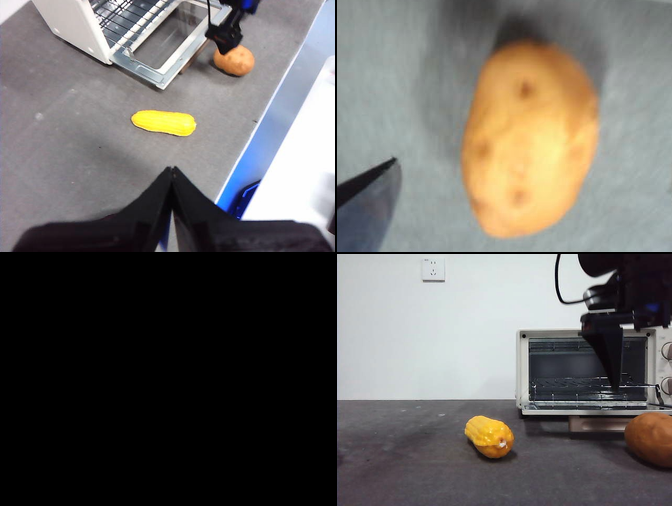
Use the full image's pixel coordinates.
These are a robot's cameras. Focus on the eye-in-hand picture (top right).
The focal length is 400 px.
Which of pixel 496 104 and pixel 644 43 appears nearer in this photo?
pixel 496 104

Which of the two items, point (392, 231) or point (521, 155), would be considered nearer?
point (521, 155)

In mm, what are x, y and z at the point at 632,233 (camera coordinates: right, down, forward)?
(79, 66, 245)

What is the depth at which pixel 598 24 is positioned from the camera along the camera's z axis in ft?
0.659

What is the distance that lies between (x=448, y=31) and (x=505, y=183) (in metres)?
0.083

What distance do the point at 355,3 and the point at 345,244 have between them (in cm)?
13.4

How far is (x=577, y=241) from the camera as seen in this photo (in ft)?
0.808

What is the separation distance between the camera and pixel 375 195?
0.371ft

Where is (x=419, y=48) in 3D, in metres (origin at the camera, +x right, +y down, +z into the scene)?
(-0.043, -0.039, 0.205)

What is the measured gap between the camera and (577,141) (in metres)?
0.167

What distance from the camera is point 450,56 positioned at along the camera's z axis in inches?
8.11

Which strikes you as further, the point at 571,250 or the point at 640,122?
the point at 571,250

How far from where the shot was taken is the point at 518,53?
0.170 meters

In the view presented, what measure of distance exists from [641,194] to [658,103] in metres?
0.057

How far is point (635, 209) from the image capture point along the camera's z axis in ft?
0.786

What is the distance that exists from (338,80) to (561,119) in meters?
0.120

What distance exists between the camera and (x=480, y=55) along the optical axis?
0.675 ft

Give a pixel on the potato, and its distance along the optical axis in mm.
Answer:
(529, 137), 164 mm
